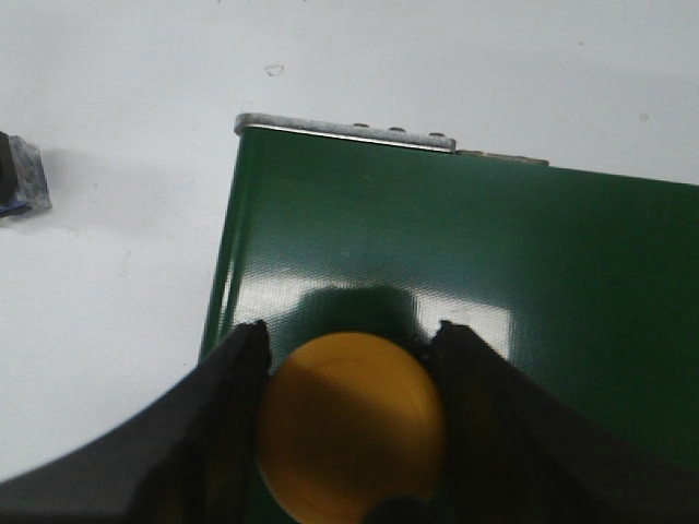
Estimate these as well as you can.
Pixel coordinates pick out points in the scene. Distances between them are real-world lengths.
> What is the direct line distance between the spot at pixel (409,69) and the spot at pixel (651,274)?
14.8 centimetres
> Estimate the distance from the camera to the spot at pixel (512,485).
8.3 centimetres
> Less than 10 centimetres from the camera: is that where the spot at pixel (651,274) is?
No
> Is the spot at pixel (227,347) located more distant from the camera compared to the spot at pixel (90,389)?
No
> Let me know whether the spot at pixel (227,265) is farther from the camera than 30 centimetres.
No
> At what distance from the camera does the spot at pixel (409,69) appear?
26.8 centimetres
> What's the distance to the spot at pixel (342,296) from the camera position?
18.5 centimetres
